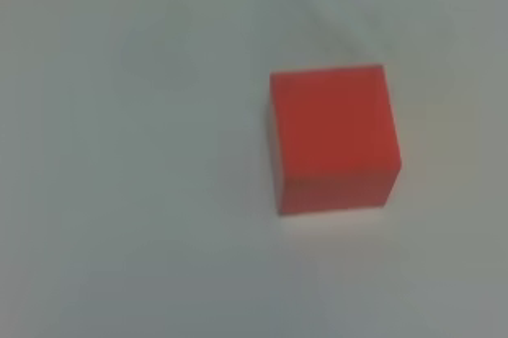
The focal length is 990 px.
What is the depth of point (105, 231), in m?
0.353
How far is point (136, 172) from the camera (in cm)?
36.5
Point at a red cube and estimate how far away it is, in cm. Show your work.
Pixel: (332, 139)
Edge pixels: (329, 69), (341, 209)
Apparent size = sqrt((341 - 329)^2 + (209 - 69)^2) = 141 px
Actual size: about 5.1 cm
Depth = focal length * actual size / apparent size = 990 * 5.1 / 141 = 35.8 cm
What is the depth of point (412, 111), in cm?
38.3
